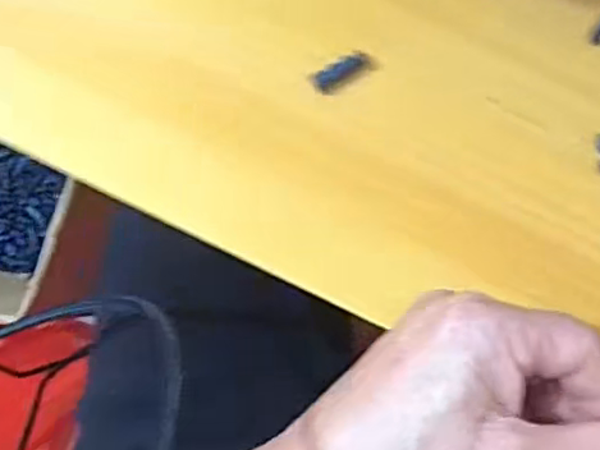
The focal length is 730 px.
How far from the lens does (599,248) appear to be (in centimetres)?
31.2

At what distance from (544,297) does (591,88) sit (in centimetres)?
9.0

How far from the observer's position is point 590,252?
312mm

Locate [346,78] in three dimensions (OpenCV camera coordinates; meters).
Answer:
(0.019, -0.061, 0.302)

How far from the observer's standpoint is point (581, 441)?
0.224 metres

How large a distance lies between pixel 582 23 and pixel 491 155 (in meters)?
0.070

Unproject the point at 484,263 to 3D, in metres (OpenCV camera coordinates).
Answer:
(0.077, 0.016, 0.309)

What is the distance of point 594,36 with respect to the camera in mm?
312

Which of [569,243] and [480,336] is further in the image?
[569,243]

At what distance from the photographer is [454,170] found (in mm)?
306

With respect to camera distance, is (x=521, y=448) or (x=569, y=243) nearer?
(x=521, y=448)

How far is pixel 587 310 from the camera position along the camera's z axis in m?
0.314

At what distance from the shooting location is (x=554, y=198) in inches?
12.14

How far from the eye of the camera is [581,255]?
1.024 ft

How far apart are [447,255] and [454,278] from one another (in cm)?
1.0

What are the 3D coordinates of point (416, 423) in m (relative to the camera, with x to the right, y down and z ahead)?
(0.033, 0.057, 0.212)

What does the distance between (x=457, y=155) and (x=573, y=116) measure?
5.2 centimetres

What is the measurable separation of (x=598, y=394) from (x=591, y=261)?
0.082 metres

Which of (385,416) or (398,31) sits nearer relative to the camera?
(385,416)

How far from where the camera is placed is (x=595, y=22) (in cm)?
31.2
